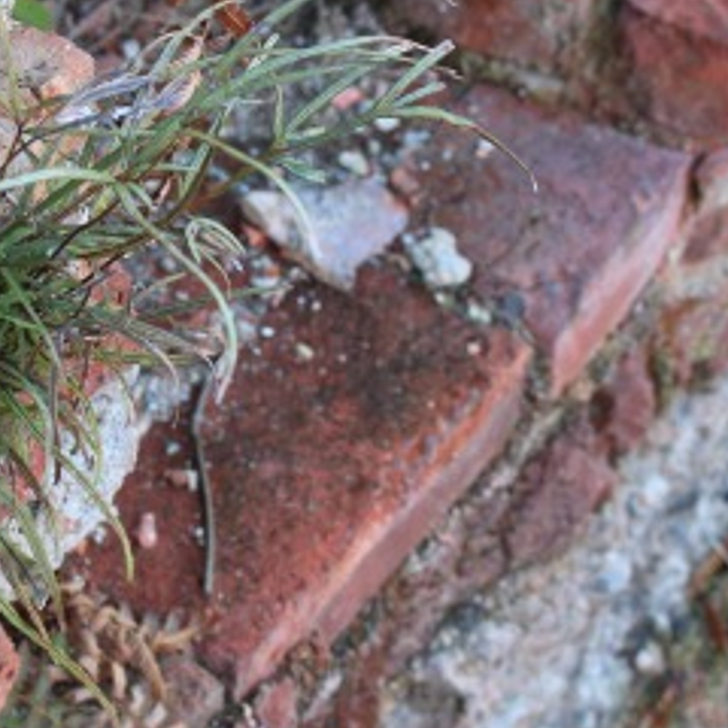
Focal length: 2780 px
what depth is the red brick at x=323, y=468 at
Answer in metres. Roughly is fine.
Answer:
1.17 metres.
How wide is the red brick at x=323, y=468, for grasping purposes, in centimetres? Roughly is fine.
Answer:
10 centimetres.
